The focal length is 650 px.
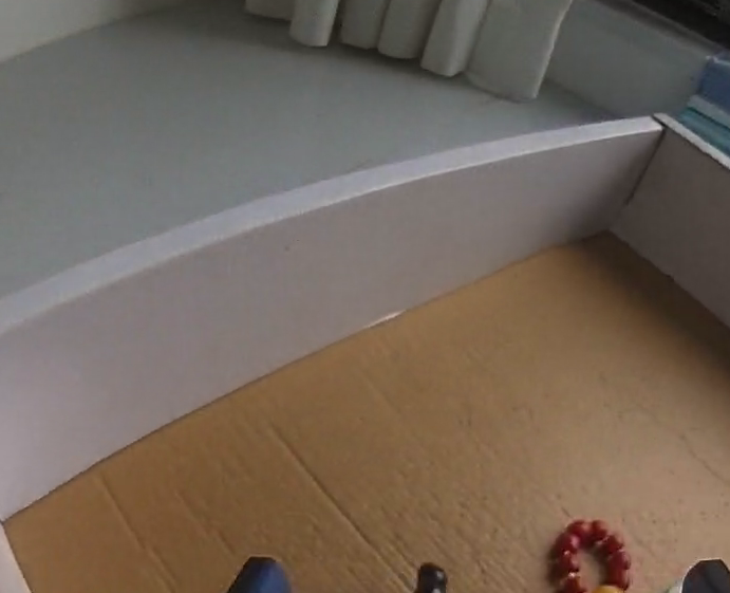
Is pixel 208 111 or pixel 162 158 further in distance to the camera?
pixel 208 111

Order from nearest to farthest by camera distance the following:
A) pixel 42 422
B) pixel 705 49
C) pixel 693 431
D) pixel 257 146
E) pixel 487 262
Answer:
pixel 42 422 < pixel 693 431 < pixel 487 262 < pixel 257 146 < pixel 705 49

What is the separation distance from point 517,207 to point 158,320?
213 mm

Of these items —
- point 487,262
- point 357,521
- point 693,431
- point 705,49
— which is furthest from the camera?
point 705,49

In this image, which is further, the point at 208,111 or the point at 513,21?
the point at 513,21

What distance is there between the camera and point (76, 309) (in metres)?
0.218

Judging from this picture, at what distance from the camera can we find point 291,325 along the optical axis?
30.1 cm

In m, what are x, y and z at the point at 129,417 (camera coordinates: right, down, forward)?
(-0.100, 0.047, 0.260)

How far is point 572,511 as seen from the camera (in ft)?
0.922

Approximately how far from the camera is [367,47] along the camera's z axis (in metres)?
0.679

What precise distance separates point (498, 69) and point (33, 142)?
45.5 cm

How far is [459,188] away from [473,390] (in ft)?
0.335

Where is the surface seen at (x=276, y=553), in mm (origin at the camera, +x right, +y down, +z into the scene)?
(-38, 100, 245)

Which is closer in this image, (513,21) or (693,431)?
(693,431)

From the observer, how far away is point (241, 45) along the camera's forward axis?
643mm

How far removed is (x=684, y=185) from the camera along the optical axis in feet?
1.377

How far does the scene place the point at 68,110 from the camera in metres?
0.504

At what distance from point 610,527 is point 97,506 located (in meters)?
0.231

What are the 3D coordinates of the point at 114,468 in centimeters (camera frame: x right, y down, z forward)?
(-11.0, 6.9, 26.1)

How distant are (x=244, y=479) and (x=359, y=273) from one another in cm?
10.9

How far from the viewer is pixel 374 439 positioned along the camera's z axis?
0.967 feet

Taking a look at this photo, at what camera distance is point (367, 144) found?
525 mm

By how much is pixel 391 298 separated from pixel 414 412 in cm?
6.4
